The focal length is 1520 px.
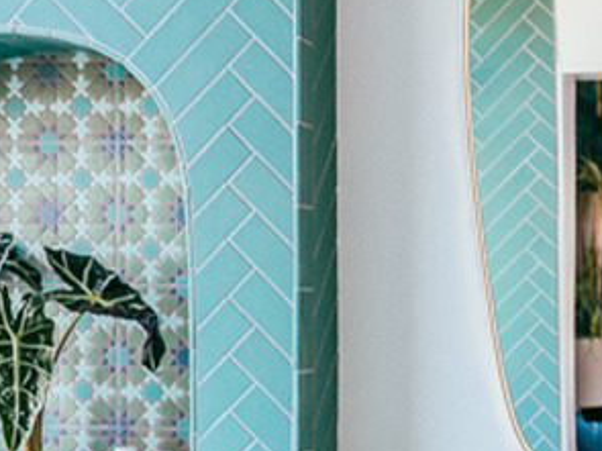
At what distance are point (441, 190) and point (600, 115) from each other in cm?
26

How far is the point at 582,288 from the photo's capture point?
230 cm

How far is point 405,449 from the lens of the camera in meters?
2.35

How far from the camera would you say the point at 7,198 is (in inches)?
94.7

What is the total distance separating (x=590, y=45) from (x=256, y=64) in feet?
1.68

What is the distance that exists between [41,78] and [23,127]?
0.27ft

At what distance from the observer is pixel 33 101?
2408 millimetres

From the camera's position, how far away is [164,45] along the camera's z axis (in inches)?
85.2

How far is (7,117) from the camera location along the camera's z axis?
241cm

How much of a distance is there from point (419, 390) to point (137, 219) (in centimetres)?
51

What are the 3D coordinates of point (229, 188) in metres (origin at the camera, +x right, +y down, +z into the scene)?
(-0.10, -0.05, 2.15)

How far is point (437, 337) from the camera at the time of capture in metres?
2.36

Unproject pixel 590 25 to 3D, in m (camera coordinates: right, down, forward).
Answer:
(0.42, -0.29, 2.31)

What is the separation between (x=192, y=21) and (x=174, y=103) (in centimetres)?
12

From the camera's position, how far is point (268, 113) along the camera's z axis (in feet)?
7.04

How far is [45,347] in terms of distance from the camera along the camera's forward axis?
2.20 m

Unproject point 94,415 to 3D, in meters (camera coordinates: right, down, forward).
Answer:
(-0.33, 0.30, 2.39)

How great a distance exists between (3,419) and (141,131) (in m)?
0.51
